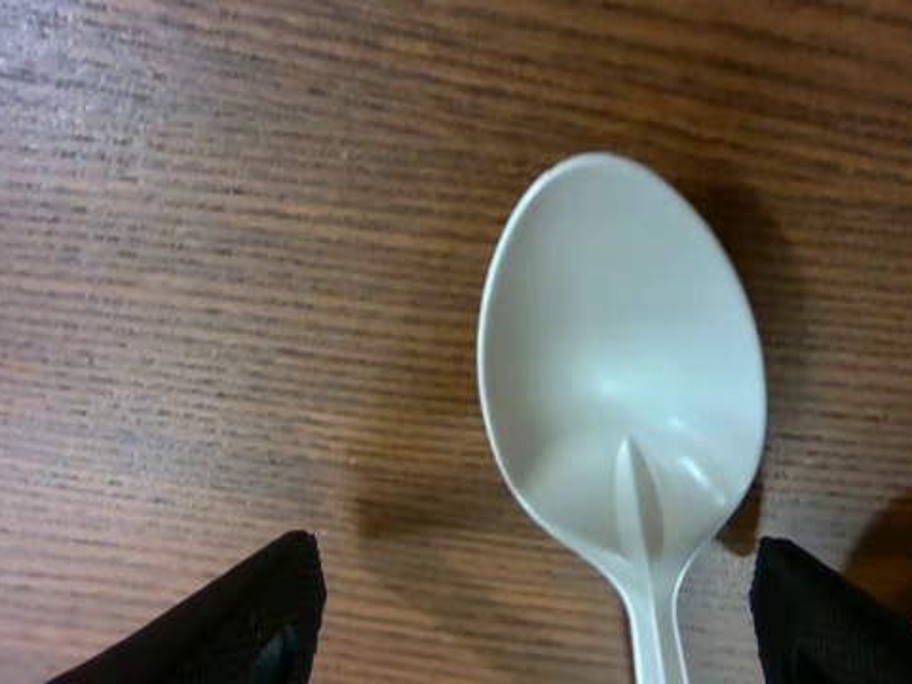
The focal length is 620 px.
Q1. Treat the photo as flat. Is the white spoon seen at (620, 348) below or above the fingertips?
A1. above

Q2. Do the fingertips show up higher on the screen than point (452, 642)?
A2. yes

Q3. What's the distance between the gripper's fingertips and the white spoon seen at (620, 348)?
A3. 38mm

